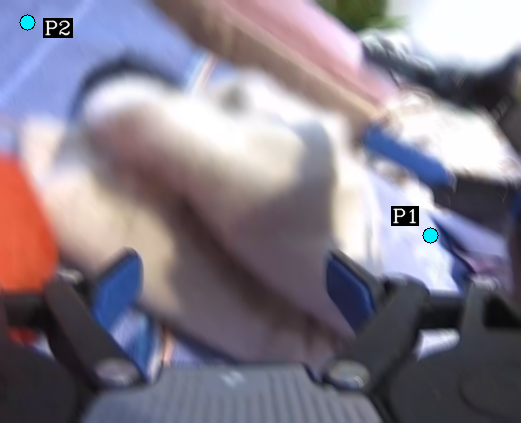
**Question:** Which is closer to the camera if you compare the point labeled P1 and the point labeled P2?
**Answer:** The closer one is the point labeled P2.

